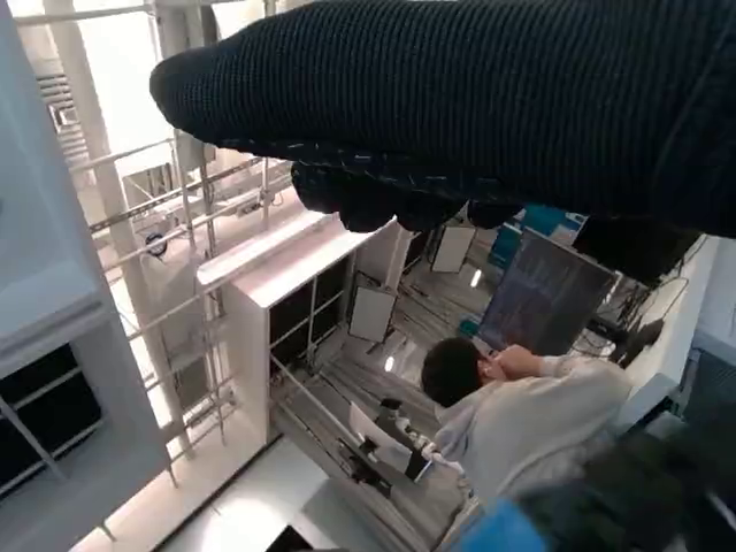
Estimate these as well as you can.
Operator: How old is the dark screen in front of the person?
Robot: I can't tell its age from what I see.
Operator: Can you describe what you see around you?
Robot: A large black ribbed shape, like a gloved hand, stretches across the top of my view. Below it, the room looks tilted, with white metal framing and bright panels on the left. A dark-haired person in a light top is near a dark screen on the right.
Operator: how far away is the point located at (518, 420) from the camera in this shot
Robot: about 1.076 meters
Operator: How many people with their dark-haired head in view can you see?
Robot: I can see one.
